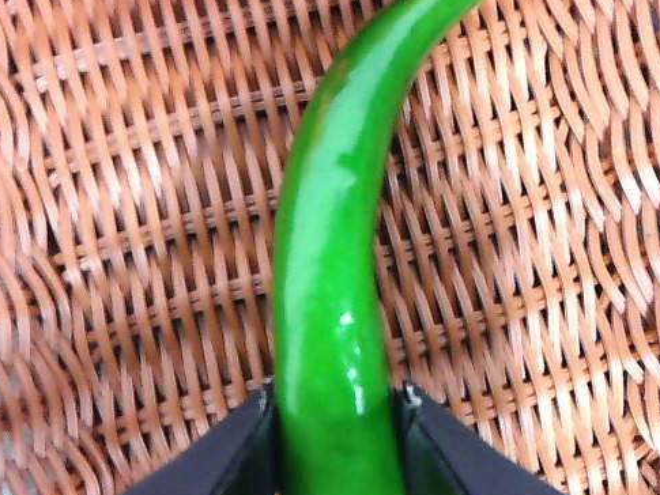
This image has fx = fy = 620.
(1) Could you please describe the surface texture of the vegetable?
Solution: Smooth and glossy
(2) I'd like to know which is nearer the camera: the surface at (127,439) or the pepper at (332,291). Answer in a sentence.
Solution: The pepper at (332,291) is nearer the lens.
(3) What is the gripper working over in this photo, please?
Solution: It is working over a brown, woven wicker surface that looks like a basket.
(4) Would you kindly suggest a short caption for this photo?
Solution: Green pepper on woven wicker
